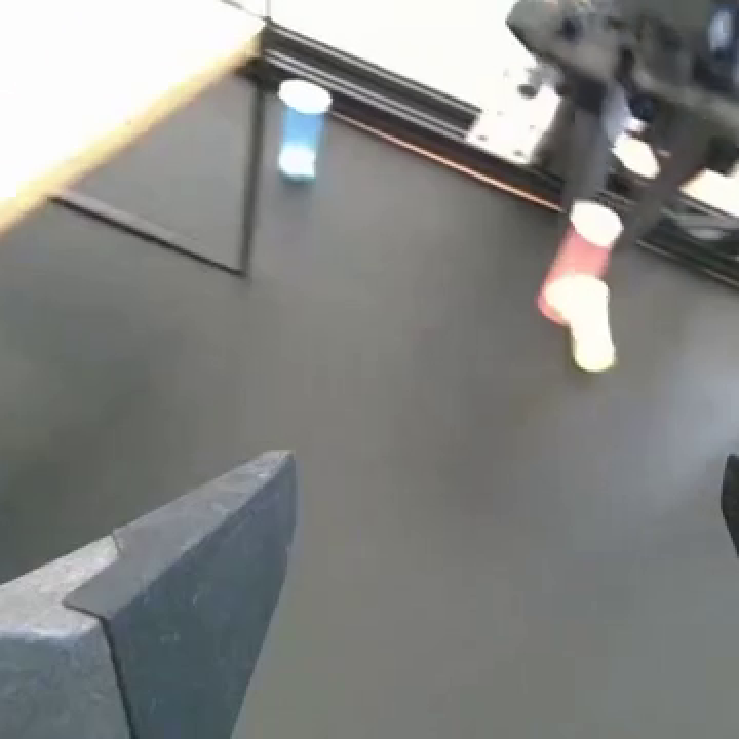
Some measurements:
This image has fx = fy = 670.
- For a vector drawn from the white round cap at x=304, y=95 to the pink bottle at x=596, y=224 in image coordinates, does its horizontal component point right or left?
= right
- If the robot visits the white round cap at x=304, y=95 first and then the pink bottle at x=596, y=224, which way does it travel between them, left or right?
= right
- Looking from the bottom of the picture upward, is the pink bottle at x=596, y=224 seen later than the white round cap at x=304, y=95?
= no
